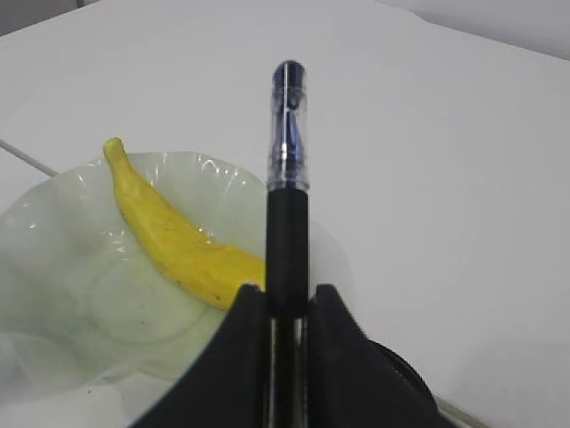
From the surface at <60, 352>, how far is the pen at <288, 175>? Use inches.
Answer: 11.4 inches
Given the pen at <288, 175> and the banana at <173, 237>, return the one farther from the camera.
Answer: the banana
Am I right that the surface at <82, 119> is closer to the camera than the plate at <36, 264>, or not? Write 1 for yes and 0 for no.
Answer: 0
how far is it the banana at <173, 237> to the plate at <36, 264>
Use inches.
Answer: 3.9 inches
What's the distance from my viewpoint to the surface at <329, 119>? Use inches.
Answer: 23.9 inches
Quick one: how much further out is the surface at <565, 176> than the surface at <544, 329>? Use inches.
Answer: 5.5 inches
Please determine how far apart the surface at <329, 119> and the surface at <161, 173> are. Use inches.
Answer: 9.1 inches
